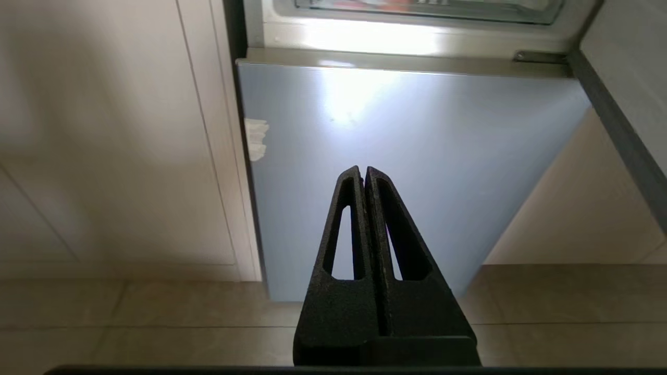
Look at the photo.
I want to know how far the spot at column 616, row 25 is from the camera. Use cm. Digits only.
47.3
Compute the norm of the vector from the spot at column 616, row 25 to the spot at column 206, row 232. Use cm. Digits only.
94.2
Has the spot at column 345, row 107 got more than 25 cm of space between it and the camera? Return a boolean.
True
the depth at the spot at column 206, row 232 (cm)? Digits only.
92.0
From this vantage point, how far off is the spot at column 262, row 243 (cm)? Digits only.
83.2
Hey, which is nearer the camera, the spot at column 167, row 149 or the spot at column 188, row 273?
spot at column 167, row 149
